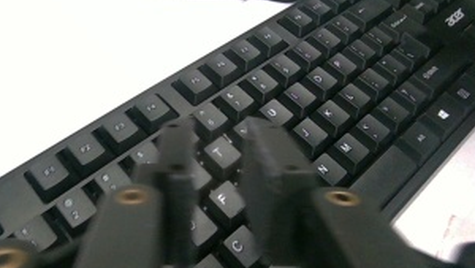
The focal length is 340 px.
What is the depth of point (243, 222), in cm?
15.0
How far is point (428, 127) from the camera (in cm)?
17.9
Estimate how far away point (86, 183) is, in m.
0.15
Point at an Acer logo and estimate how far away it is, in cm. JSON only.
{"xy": [459, 15], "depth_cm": 23.2}
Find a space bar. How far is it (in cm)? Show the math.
Position in the image: (380, 183)
Edges: (372, 164), (396, 189)
Size in pixels = sqrt((396 - 372)**2 + (189 - 164)**2) = 35 px
Physical size ~ 1.6 cm
Depth = focal length * physical size / size in pixels = 340 * 1.6 / 35 = 15.5 cm
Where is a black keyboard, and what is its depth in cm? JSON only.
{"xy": [372, 72], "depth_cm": 19.2}
